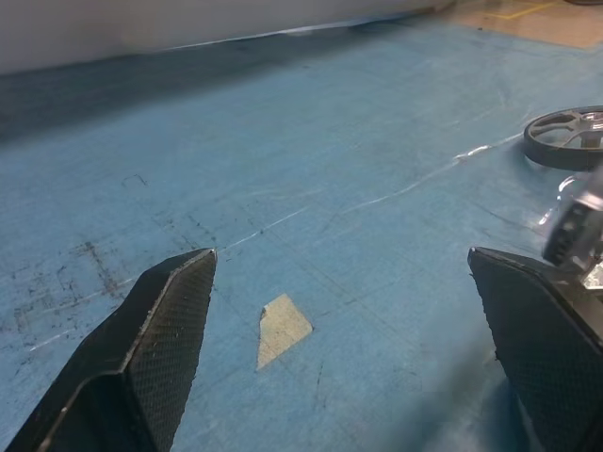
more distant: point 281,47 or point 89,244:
Point 281,47
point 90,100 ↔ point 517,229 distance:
38.6cm
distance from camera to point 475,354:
15.0cm
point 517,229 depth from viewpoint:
21.1cm
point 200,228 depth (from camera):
21.0cm
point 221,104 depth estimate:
34.8cm
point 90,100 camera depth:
36.3cm
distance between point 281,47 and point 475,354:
47.0cm
